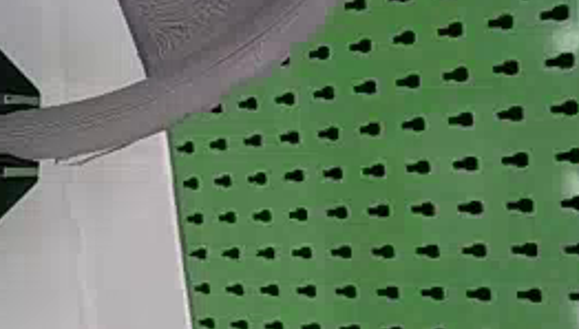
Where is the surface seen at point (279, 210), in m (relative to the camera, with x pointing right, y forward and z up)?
(-0.015, 0.625, -0.059)

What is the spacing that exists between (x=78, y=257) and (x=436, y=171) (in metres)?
0.403

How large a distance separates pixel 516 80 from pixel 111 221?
0.470m

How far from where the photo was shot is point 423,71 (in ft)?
1.836

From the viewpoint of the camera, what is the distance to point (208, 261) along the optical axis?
660mm

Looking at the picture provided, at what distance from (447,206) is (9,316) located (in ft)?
1.517

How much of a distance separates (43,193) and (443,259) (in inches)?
17.37

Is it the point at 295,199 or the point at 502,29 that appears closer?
the point at 502,29

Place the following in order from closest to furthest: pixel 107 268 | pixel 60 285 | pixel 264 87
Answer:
pixel 60 285, pixel 107 268, pixel 264 87

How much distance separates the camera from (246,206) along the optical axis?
63.7cm

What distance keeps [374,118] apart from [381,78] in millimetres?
47

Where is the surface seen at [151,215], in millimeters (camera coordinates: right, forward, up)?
(-179, 605, -66)

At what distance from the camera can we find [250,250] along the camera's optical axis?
0.642m

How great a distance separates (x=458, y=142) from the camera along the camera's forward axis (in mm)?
560

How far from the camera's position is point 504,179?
552mm

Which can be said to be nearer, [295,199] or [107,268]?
[107,268]

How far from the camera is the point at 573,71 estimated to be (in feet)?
1.715

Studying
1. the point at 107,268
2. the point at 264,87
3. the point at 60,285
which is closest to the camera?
the point at 60,285

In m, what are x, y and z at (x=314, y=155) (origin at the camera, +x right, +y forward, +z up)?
(0.030, 0.605, 0.012)

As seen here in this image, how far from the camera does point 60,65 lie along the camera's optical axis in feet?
1.526

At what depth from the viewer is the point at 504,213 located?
1.824 ft

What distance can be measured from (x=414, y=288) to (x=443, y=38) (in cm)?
29.0

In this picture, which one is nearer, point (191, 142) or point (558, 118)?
point (558, 118)
